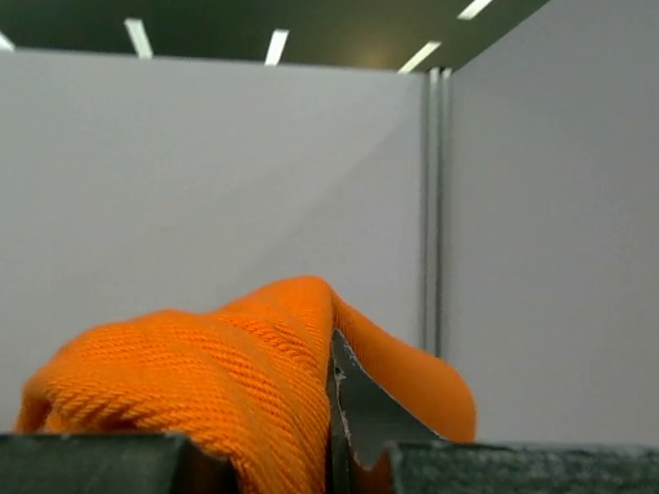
| point column 91, row 237 depth (from camera) (centimeters) | 72.0 |
| true distance point column 91, row 237 to point column 152, row 44 (centimeters) | 225.2 |
| point column 152, row 44 depth from viewpoint (centimeters) | 264.1 |
| distance camera to point column 456, row 147 (centimeters) | 78.4 |
| nearer the camera, point column 429, row 294 or point column 85, row 26 | point column 429, row 294 |
